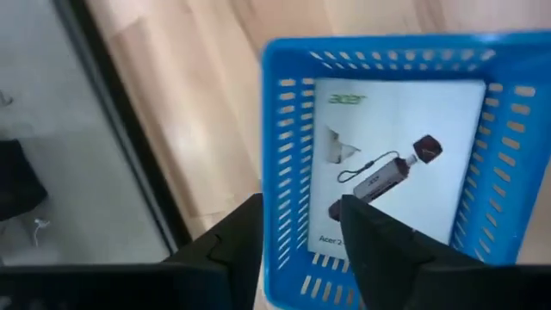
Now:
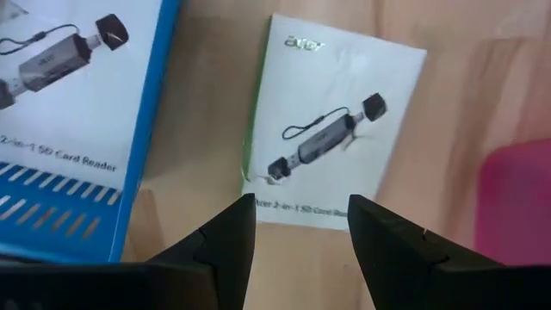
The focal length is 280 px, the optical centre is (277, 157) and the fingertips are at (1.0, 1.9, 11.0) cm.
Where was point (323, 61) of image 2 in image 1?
out of view
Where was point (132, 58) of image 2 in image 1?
[446, 162]
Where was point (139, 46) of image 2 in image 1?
[453, 150]
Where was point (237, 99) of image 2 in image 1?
out of view
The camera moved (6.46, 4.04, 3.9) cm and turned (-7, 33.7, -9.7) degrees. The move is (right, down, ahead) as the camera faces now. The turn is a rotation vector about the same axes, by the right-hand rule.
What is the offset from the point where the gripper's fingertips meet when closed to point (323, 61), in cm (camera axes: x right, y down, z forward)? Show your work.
In image 1: out of view, so can't triangulate
Estimated depth ≈ 15.3 cm
Right of the camera = (x - centre x) * depth / focal length = (323 - 277) * 15.3 / 280 = 2.5 cm
Down from the camera = (y - centre y) * depth / focal length = (61 - 157) * 15.3 / 280 = -5.2 cm
Offset = (right, down, depth) - fingertips = (2.5, -5.2, 15.3) - (1.0, 1.9, 11.0) = (1.5, -7.1, 4.3) cm
Between the fingers? no
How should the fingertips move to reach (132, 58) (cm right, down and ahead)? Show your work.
In image 1: (446, 162)
Lens distortion: small
With the camera's turn undone = (446, 162) rotated by (7, -33.7, 9.7) degrees = (265, 140)
Shift in x = 265 - 132 = 133 px
Pixels from centre = 265 - 277 = -12 px
Depth = (focal length * move right - pixels from centre * move ahead) / shift = (280 * 6.46 - (-12) * 3.9) / 133 = (1808.8 - (-46.8)) / 133 = 1855.6 / 133 = 14.0 cm
Right of the camera ≈ -7.4 cm
Down from the camera ≈ -5.0 cm
Offset = (right, down, depth) - fingertips = (-7.4, -5.0, 14.0) - (1.0, 1.9, 11.0) = (-8.4, -6.9, 3.0) cm
Between the fingers? no
